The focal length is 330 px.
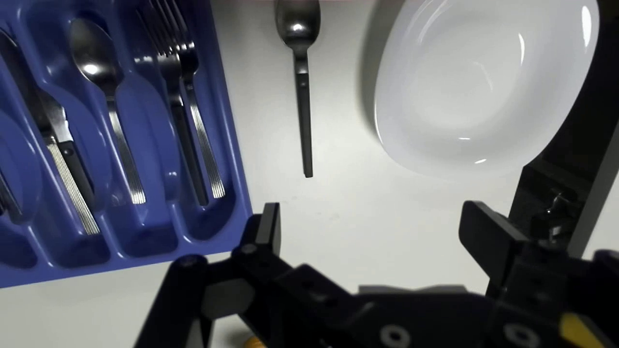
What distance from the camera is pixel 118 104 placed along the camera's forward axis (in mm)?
314

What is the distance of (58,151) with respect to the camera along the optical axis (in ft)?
1.07

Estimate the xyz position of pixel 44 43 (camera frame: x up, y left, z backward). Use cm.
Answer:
(10.3, 20.7, -26.4)

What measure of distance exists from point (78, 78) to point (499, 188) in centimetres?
47.6

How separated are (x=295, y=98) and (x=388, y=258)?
248mm

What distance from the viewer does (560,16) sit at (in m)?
0.32

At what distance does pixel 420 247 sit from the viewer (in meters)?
0.44

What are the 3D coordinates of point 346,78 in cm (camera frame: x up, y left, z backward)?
(9.8, -4.2, -33.9)

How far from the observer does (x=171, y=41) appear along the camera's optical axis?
0.967ft

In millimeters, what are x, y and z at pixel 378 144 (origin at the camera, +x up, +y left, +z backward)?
(33, -84, -374)

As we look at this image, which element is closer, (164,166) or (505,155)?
(164,166)

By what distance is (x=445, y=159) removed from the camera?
0.37 metres

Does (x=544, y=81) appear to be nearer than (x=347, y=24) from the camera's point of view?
No

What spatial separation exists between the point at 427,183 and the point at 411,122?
84 millimetres

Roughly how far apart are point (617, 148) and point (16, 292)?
753mm

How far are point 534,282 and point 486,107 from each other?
327 mm

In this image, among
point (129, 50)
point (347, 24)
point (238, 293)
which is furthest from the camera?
point (347, 24)

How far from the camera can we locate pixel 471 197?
418 mm

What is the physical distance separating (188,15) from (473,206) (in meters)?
0.27

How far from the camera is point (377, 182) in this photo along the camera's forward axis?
393 millimetres

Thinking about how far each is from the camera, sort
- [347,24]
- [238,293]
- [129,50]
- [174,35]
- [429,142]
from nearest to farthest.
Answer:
[238,293]
[129,50]
[174,35]
[347,24]
[429,142]

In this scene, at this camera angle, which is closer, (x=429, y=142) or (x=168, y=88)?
(x=168, y=88)

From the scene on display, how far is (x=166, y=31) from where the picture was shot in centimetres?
28.8
